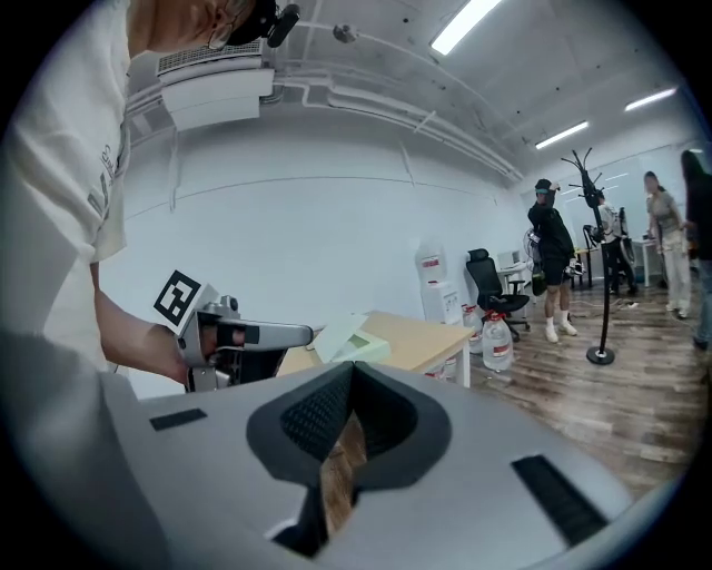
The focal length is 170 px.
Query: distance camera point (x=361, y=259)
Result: ~156.6 cm
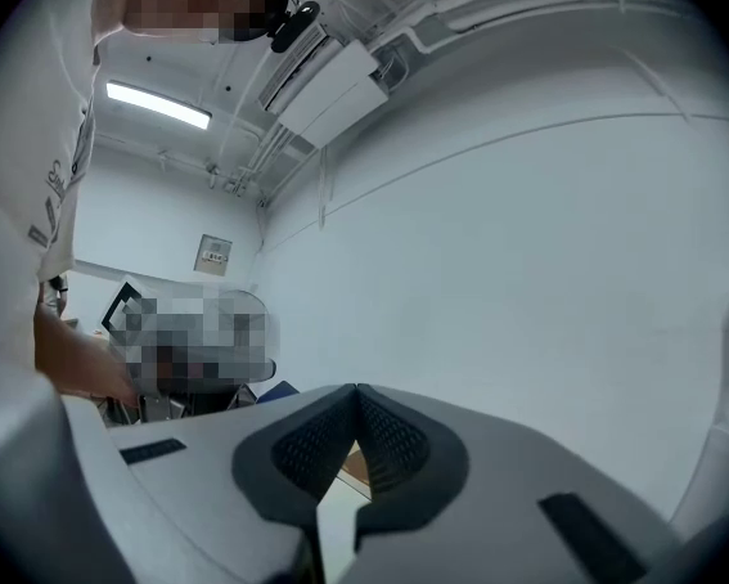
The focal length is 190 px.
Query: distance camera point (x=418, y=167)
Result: ~105.9 cm
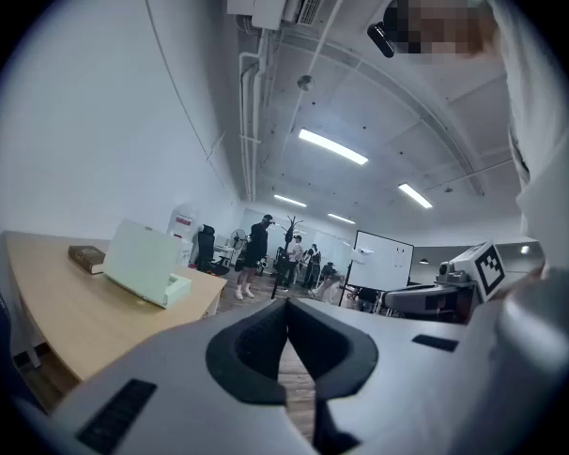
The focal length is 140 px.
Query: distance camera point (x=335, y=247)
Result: ~507.7 cm
